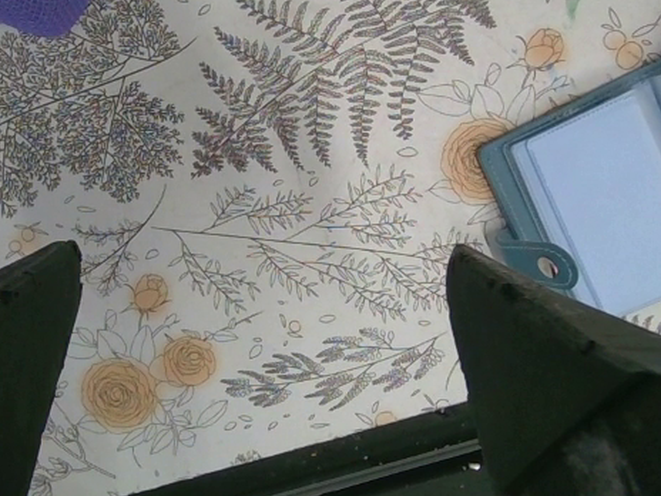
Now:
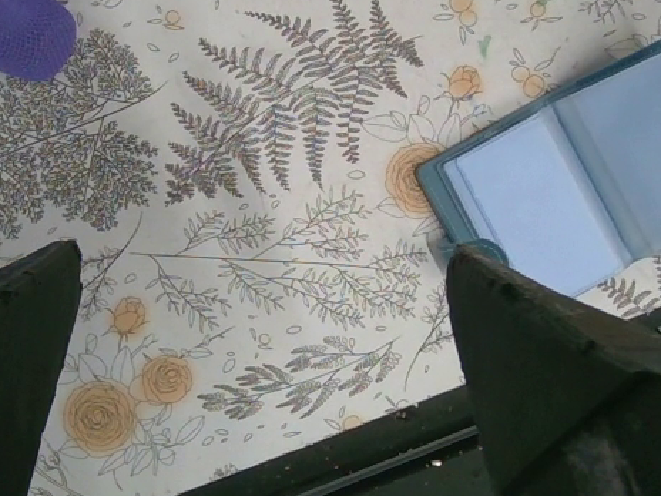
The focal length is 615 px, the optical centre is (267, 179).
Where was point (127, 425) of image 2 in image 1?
[147, 404]
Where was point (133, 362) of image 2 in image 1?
[153, 342]
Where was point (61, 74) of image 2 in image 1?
[79, 27]
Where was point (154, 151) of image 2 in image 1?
[180, 117]
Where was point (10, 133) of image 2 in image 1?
[24, 91]
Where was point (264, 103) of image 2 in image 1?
[306, 66]
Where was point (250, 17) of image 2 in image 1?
out of view
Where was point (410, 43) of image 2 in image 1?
out of view
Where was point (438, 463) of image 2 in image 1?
[476, 467]
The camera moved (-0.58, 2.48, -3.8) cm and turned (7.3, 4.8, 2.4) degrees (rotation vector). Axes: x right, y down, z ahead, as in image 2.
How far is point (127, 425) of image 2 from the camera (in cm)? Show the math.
Match in image 1: (147, 404)
Lens distortion: small
Corrected for the turn = (147, 404) rotated by (-7.3, -4.8, -2.4) degrees = (96, 510)
Disparity in y = 510 - 425 = 85 px
Pixels from centre = 510 - 179 = 331 px
Depth = (focal length × move down - pixels from centre × move ahead) / disparity = (615 × 2.48 - 331 × (-3.8)) / 85 = (1525.2 - (-1257.8)) / 85 = 2783 / 85 = 32.7 cm
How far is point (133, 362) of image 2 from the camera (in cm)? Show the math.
Match in image 1: (153, 342)
Lens distortion: small
Corrected for the turn = (153, 342) rotated by (-7.3, -4.8, -2.4) degrees = (101, 440)
Disparity in y = 440 - 362 = 78 px
Pixels from centre = 440 - 179 = 261 px
Depth = (focal length × move down - pixels from centre × move ahead) / disparity = (615 × 2.48 - 261 × (-3.8)) / 78 = (1525.2 - (-991.8)) / 78 = 2517 / 78 = 32.3 cm
